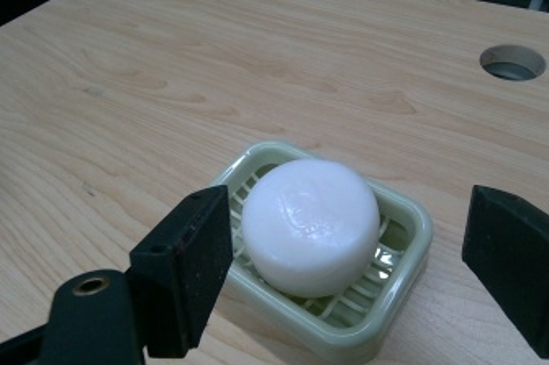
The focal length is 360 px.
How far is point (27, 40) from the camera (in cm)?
40.8
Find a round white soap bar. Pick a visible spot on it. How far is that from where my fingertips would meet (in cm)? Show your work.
Where the fingertips would meet: pixel (347, 217), depth ≈ 11.2 cm
Round white soap bar: pixel (310, 215), depth ≈ 16.0 cm
Ahead = object depth - fingertip depth = 16.0 - 11.2 = 4.8 cm
Right of the fingertips ≈ -1.3 cm
Down from the fingertips ≈ 0.2 cm
Total distance = sqrt(ahead^2 + right^2 + down^2) = sqrt(4.8^2 + (-1.3)^2 + 0.2^2) = 5.0 cm
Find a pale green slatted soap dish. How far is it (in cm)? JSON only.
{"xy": [338, 323], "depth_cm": 15.9}
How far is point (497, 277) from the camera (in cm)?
8.8
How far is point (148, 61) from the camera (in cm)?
35.1
